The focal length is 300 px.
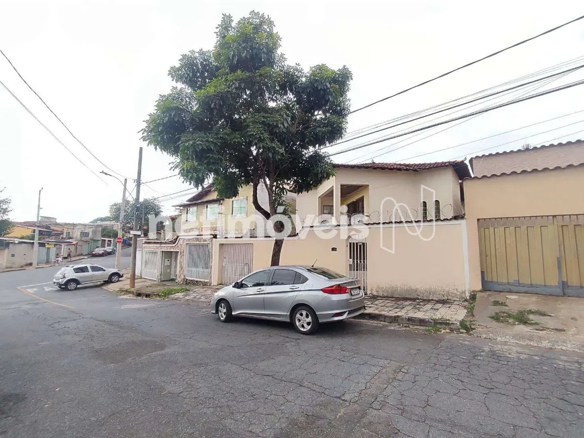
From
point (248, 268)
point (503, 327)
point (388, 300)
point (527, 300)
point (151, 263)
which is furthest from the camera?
point (151, 263)

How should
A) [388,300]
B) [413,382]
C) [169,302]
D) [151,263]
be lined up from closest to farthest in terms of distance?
1. [413,382]
2. [388,300]
3. [169,302]
4. [151,263]

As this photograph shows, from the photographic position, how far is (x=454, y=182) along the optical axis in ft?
44.6

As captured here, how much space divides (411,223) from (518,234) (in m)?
2.65

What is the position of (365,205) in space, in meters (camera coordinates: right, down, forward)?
(3.47, -0.63, 14.09)

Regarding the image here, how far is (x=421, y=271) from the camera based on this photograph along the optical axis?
8.84 meters

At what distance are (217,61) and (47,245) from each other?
39.6 m

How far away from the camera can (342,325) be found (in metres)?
6.62

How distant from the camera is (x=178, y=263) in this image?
16.7 m

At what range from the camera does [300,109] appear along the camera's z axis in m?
9.39

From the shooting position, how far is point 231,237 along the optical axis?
47.3 ft

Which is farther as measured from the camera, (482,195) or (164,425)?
(482,195)

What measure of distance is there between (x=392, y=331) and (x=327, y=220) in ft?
32.8

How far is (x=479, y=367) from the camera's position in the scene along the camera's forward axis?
4.14 meters

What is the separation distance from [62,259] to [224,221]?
101ft

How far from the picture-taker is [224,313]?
7438 millimetres

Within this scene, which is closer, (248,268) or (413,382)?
(413,382)

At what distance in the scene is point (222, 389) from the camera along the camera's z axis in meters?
3.60

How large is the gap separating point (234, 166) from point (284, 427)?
7.96 meters

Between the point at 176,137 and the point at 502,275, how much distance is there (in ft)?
32.0

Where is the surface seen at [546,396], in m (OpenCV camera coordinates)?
(2.79, 1.95, 3.26)

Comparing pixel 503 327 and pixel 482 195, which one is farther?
pixel 482 195

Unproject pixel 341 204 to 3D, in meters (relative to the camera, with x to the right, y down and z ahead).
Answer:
(3.12, -0.89, 18.83)
